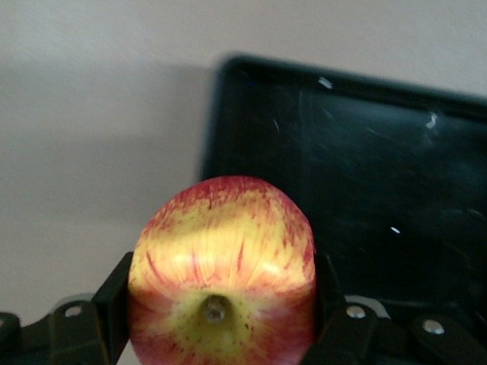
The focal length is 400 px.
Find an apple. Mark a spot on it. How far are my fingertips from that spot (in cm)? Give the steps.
Where the fingertips would meet: at (226, 284), depth ~ 16.4 cm
Apple: at (221, 272), depth ~ 12.2 cm
Forward = object depth - fingertip depth = 12.2 - 16.4 = -4.2 cm
Right of the fingertips ~ 0.1 cm
Down from the fingertips ~ -2.0 cm
Straight-line distance = sqrt(forward**2 + right**2 + down**2) = sqrt((-4.2)**2 + 0.1**2 + (-2.0)**2) = 4.7 cm
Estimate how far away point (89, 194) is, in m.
0.331
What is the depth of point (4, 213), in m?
0.335
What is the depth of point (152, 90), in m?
0.317
